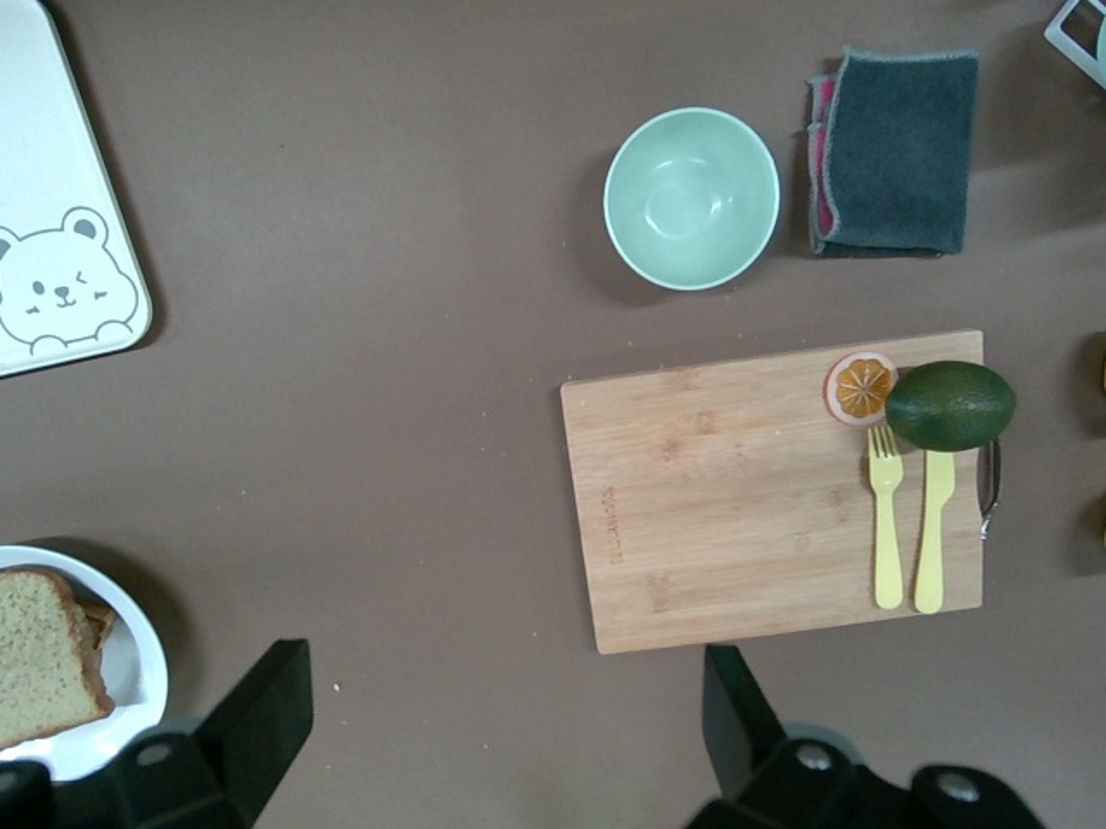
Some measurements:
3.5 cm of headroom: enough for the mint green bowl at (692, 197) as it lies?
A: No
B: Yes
A: No
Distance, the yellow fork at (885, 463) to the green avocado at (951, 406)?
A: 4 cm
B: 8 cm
B: 8 cm
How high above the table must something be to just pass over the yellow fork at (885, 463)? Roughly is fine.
2 cm
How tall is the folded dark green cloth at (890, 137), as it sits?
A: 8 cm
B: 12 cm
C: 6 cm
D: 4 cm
D: 4 cm
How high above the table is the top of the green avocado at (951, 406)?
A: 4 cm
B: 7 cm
B: 7 cm
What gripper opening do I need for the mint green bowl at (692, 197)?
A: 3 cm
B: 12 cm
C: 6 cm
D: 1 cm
B: 12 cm
